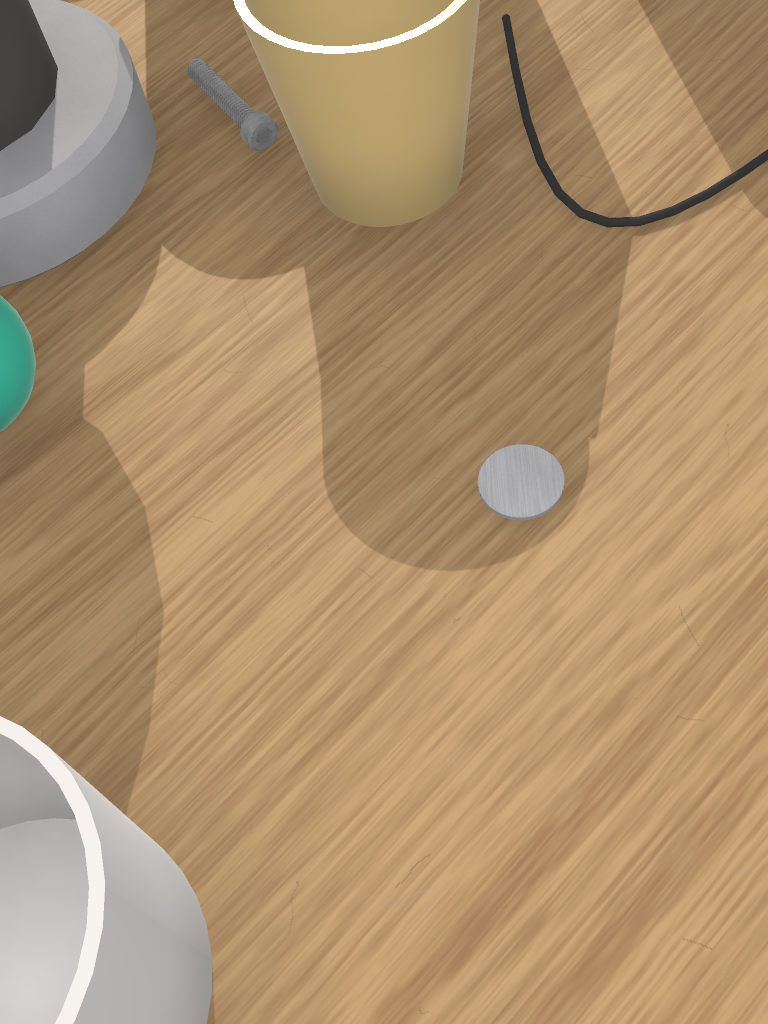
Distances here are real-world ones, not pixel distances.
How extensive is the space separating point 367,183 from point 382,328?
4.7 centimetres

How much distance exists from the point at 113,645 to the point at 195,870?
0.224 feet

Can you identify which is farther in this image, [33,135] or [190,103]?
[190,103]

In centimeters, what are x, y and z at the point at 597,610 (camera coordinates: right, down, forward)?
(5.7, 2.6, 30.6)

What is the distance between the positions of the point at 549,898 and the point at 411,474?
0.408 ft

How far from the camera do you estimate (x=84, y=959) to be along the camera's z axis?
0.200m

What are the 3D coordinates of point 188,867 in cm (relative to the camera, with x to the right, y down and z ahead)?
(-4.8, 8.8, 28.4)

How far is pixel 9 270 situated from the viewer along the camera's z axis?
0.383m

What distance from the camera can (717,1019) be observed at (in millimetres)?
253

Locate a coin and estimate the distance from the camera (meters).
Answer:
(521, 482), 0.326 meters

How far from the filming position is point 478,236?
0.379 meters

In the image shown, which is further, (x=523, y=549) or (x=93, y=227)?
(x=93, y=227)

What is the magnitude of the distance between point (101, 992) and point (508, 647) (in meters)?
0.139

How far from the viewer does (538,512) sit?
0.321 metres

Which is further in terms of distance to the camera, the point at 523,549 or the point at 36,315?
the point at 36,315

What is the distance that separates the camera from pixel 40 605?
327mm

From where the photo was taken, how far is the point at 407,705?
0.979 feet

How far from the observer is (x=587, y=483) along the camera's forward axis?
0.326 m
